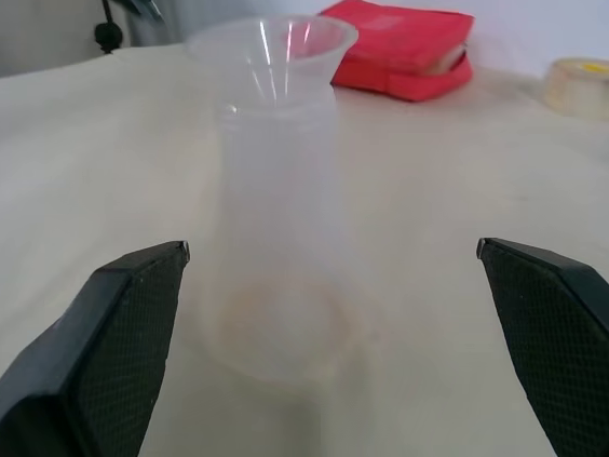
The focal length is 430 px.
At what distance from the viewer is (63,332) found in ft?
0.204

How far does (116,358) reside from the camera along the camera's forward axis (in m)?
0.065

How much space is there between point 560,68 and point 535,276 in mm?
589

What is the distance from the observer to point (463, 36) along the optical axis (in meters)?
0.599

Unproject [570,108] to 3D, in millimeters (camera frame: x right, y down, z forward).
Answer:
(324, -146, 506)

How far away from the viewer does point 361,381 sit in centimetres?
20.6

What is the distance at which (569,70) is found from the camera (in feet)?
1.736

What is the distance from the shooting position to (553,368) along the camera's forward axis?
0.235 feet

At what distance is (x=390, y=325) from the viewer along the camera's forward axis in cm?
23.3

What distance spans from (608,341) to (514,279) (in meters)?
0.026

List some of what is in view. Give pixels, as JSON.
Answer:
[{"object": "bottle", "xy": [272, 231]}]

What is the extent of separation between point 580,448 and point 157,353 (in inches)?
2.86

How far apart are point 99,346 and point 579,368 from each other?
0.236ft

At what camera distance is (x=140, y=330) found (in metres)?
0.073

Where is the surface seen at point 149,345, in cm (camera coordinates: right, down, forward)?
(-2.8, 2.1, 7.7)
